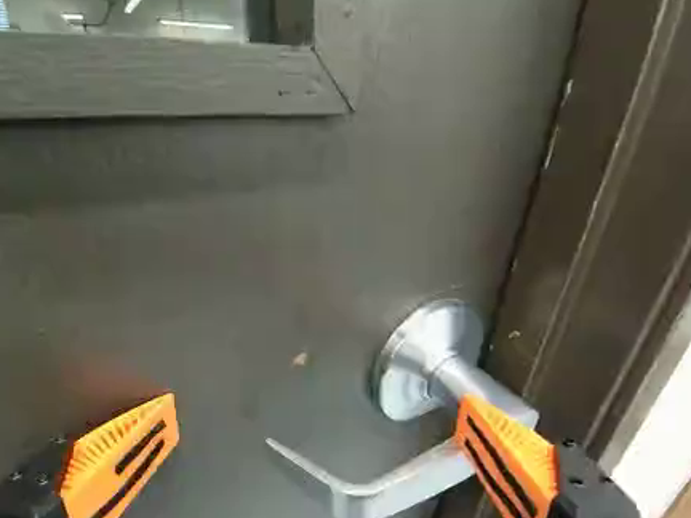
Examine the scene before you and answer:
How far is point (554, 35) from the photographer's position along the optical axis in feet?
0.71

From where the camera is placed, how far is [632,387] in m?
0.23

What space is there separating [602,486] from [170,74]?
0.18 metres

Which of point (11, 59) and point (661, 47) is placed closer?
point (11, 59)

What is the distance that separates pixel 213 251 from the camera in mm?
148

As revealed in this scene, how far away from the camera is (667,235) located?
8.09 inches

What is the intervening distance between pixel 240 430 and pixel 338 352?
0.07 metres

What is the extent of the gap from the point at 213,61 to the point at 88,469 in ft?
0.45

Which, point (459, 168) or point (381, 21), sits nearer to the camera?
point (381, 21)

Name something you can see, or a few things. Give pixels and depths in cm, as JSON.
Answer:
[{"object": "silver lever handle", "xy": [395, 488], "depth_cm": 15.5}]

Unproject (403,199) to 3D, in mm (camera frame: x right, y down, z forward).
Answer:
(27, -28, 196)

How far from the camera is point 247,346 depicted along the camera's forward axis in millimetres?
169

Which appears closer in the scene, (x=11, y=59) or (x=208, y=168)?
(x=11, y=59)

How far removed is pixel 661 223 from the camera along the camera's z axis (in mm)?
207

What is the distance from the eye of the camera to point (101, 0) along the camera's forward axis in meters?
0.12

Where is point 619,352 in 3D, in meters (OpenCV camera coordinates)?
(0.156, 0.054, 0.227)

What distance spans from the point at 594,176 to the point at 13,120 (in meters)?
0.26

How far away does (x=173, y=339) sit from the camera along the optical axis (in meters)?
0.15
